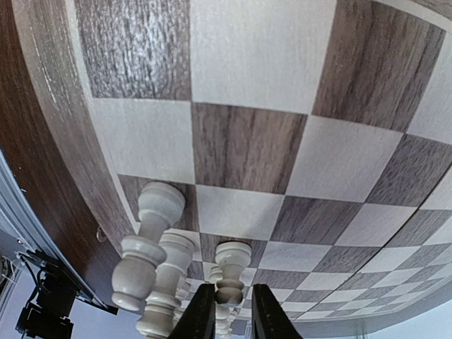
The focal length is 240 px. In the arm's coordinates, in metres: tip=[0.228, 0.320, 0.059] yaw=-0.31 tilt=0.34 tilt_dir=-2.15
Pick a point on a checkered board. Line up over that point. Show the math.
Checkered board: pixel (305, 150)
Going straight down, the gripper lands at: (233, 296)
Error right in the picture ≈ 0.019 m
Error up in the picture ≈ 0.062 m
Picture right, in the arm's axes = (cos(yaw), sin(yaw)) = (cos(-0.31), sin(-0.31)) = (0.952, -0.305)
Picture up, in the arm's axes = (-sin(yaw), cos(yaw)) = (0.305, 0.952)
Move = error right × picture right + error up × picture up = 0.019 × (0.952, -0.305) + 0.062 × (0.305, 0.952) = (0.037, 0.053) m
New position = tip + move = (0.228, 0.320) + (0.037, 0.053) = (0.265, 0.373) m
Length of the move = √(0.037² + 0.053²) = 0.065 m
Lined up before moving (within 0.02 m)? 0.065 ≥ 0.02, so no
